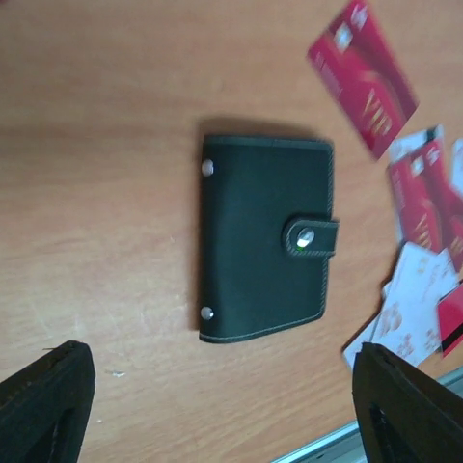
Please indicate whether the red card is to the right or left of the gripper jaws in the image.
right
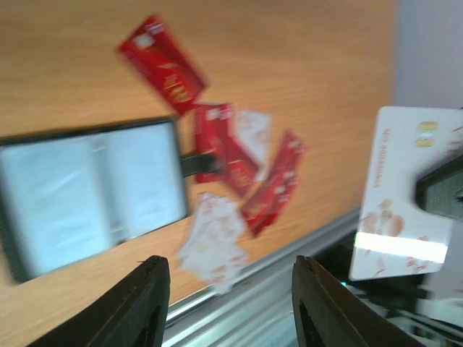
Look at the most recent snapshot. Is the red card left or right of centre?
left
